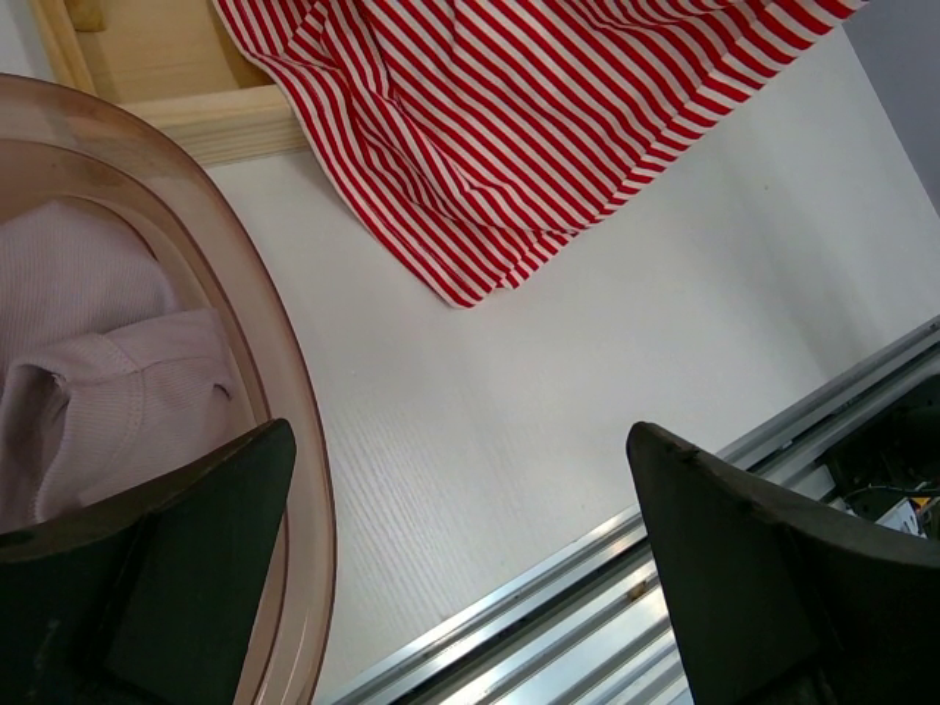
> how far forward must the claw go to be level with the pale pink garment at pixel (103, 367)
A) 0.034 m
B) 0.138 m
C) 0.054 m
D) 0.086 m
C
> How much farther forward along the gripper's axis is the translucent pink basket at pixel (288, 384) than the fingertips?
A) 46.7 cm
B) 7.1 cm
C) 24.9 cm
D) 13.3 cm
B
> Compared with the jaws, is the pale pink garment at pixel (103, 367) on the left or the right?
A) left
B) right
A
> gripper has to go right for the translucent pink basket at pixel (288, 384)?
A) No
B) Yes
A
